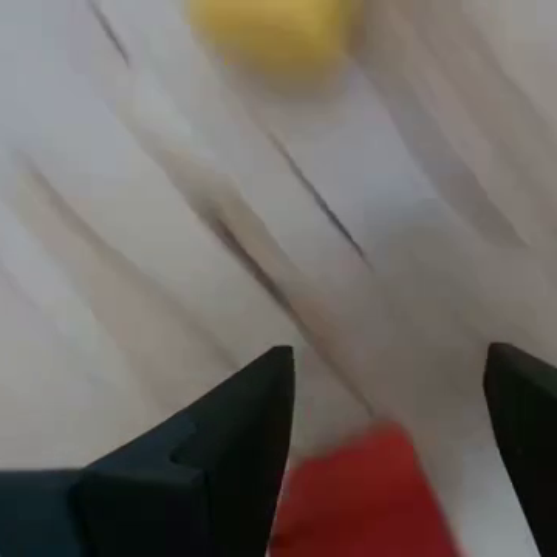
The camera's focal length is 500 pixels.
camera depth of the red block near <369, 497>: 108 mm
